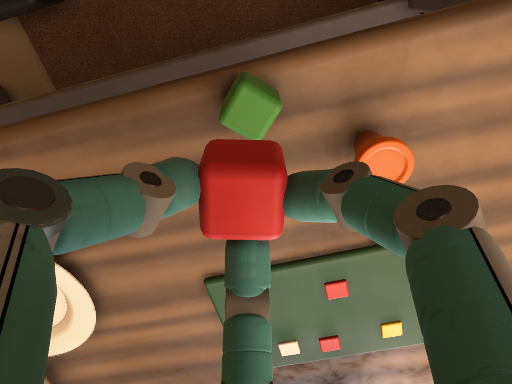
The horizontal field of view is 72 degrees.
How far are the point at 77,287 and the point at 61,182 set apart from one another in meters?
0.324

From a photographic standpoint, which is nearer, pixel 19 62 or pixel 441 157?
pixel 441 157

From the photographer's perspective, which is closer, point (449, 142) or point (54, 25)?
point (449, 142)

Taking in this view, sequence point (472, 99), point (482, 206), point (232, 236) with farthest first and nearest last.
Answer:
point (482, 206) → point (472, 99) → point (232, 236)

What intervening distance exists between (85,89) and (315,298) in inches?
29.17

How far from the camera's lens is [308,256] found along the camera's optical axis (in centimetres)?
37.8

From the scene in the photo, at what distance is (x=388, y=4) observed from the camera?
29.73 inches

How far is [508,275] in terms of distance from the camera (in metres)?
0.075

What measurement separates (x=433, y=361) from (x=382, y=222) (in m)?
0.044

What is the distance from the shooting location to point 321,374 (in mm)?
485

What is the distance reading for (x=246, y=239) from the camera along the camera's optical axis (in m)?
0.159

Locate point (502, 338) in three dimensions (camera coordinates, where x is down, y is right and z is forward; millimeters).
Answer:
(26, 44, 63)

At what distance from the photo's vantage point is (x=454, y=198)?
0.095 metres

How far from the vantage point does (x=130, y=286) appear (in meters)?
0.398

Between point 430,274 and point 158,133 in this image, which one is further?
point 158,133

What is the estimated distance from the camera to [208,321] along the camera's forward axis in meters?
0.428

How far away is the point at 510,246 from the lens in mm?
373

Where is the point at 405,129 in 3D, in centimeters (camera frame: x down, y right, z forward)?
(-5.4, 12.9, 30.6)

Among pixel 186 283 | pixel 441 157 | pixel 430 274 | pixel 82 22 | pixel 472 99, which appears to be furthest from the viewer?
pixel 82 22

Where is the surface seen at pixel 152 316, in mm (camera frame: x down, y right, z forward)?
(149, -124, 423)

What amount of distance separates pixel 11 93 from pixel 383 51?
1.159 meters

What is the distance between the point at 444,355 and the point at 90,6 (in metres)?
1.121

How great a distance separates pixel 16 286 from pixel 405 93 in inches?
11.64
